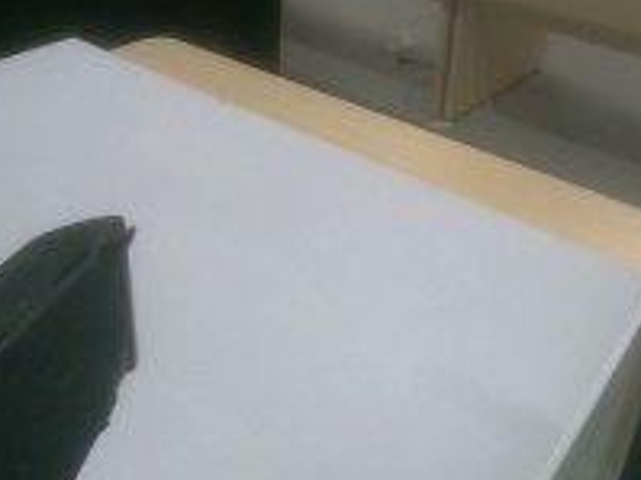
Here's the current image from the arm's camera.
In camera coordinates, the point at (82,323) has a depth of 0.08 metres.
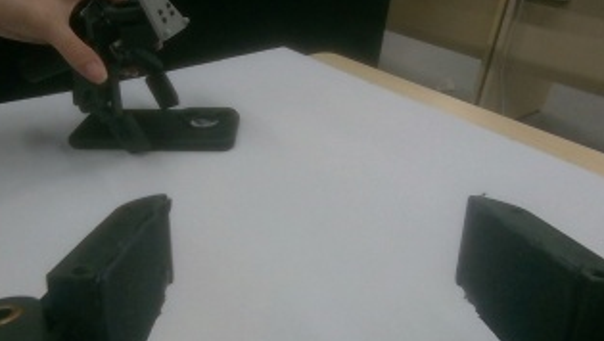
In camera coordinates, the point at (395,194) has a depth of 0.35 metres.
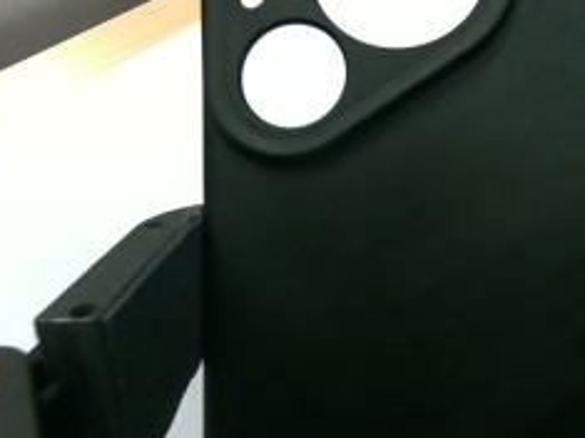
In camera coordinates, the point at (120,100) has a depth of 0.33 metres.
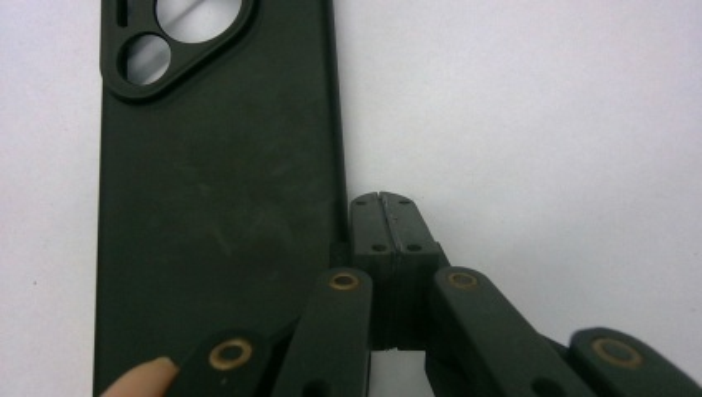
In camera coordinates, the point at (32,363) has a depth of 0.11 metres.
